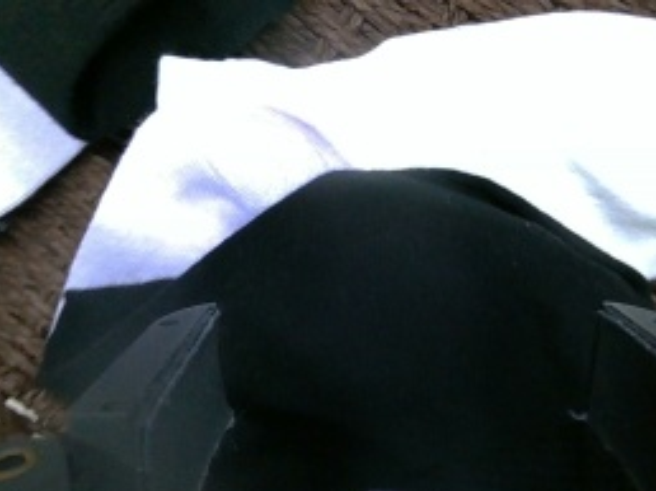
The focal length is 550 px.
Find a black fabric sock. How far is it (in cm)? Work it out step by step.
Pixel: (408, 293)
Opposite edges: (324, 177), (367, 487)
Span in pixels = √((367 − 324)² + (487 − 177)²) = 313 px
Real span ≈ 8.3 cm
Depth = focal length × real span ÷ span in pixels = 550 × 8.3 ÷ 313 = 14.6 cm
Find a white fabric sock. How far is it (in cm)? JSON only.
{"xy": [596, 108], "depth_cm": 15.1}
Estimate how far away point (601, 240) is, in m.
0.160
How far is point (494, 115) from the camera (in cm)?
15.1
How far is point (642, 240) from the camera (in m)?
0.160
